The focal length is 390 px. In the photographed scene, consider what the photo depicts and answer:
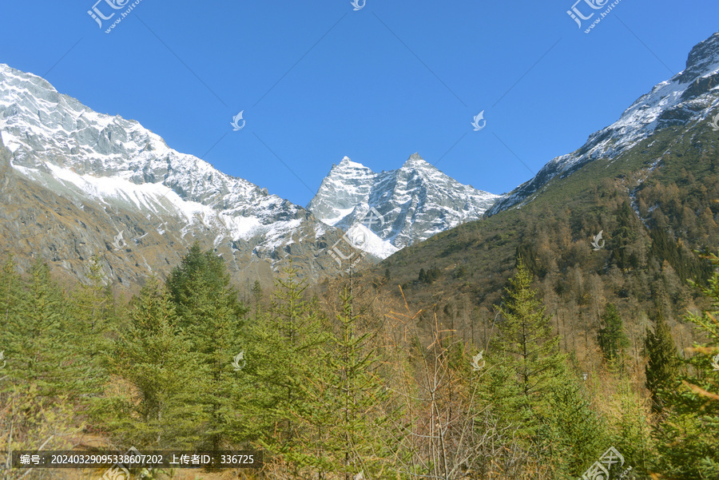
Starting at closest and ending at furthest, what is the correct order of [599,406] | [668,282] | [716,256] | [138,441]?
[716,256], [138,441], [599,406], [668,282]

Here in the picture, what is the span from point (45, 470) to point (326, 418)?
881 cm

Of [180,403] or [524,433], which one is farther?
[180,403]

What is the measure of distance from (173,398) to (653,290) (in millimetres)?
63242

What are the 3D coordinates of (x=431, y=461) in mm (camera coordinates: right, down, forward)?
(788, 2439, 4289)

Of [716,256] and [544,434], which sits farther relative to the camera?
[544,434]

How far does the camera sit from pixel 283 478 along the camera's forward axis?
501 inches

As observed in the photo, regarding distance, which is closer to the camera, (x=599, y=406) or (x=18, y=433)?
(x=18, y=433)

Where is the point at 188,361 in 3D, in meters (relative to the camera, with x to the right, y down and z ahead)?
(-7.81, 5.56, 17.81)

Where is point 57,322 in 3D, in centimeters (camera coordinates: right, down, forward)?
(-1549, 423, 1998)

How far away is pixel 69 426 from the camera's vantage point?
15.1 m

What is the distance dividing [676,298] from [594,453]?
5087 centimetres

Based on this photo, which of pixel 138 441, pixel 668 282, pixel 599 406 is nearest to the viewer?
pixel 138 441

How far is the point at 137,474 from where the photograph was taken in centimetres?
1448

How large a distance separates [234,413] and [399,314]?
17565 mm

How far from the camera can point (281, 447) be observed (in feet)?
45.7

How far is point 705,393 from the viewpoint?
206cm

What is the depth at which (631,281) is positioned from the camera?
59.9 meters

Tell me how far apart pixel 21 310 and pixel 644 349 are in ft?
162

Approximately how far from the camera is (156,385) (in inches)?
661

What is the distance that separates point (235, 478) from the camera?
57.0 ft

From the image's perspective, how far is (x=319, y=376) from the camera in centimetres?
1048

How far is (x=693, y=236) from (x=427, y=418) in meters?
90.3
